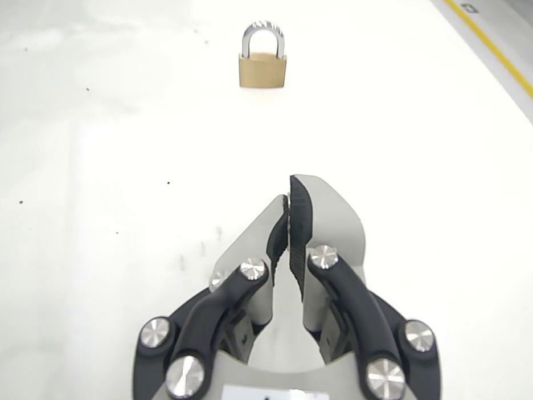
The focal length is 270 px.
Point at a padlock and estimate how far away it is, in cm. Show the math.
Position in the image: (259, 69)
Opposite edges: (240, 54), (284, 54)
Apparent span = 284 - 240 = 44 px
Real span ≈ 4.1 cm
Depth = focal length * real span / apparent span = 270 * 4.1 / 44 = 25.2 cm
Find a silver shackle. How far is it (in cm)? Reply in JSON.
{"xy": [257, 25], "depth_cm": 22.8}
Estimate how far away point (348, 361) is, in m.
0.060
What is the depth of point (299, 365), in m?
0.158
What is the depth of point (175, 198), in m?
0.206
